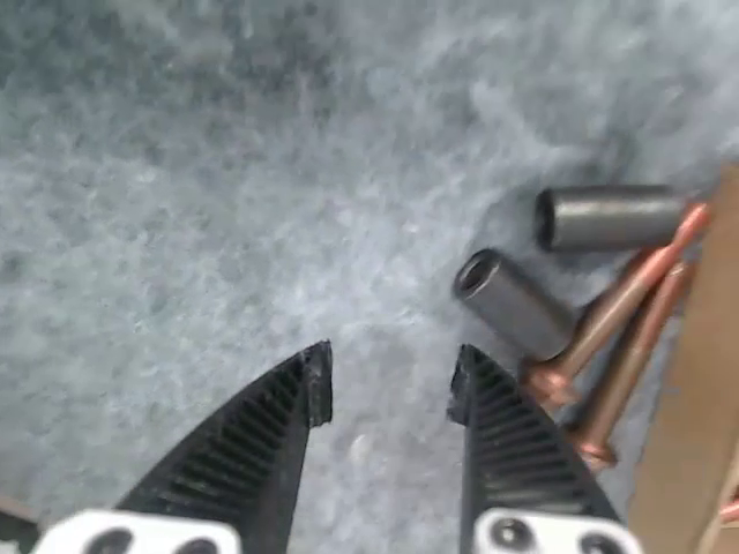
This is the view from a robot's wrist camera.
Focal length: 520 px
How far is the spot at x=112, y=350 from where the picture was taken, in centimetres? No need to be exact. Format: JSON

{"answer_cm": 16}

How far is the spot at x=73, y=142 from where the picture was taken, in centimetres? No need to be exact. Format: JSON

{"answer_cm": 14}

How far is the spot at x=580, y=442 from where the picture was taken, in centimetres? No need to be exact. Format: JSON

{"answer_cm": 18}

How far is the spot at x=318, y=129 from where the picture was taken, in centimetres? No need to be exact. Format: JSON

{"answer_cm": 14}

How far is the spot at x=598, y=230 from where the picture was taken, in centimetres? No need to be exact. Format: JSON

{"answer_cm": 15}

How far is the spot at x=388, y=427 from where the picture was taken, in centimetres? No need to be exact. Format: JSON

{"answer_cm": 18}

